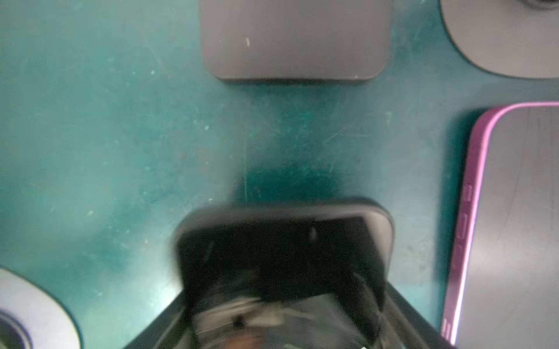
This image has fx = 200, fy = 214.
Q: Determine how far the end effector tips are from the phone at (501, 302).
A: 0.11 m.
